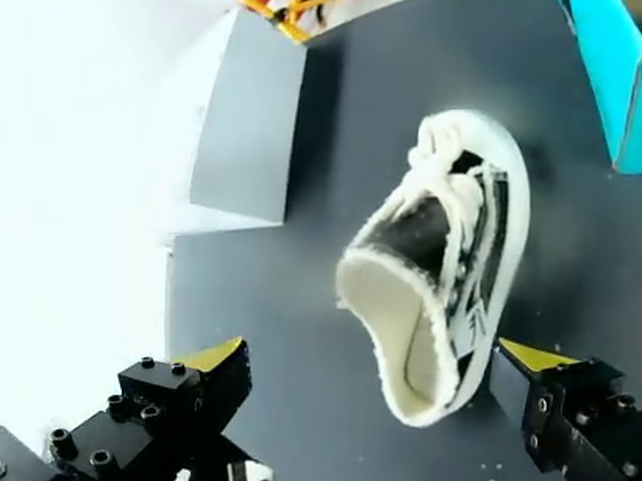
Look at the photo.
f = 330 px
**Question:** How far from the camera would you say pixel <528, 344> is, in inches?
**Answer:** It's roughly 8.5 in from the lens.

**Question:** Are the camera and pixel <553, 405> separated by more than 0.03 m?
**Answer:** yes

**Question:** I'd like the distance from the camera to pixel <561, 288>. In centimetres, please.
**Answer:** About 20.3 cm.

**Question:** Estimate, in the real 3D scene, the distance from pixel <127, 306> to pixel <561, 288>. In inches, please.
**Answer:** Somewhere around 63.7 in.

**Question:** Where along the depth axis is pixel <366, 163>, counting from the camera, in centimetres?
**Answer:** It's roughly 35.7 cm from the lens.

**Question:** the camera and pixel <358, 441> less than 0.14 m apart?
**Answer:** no

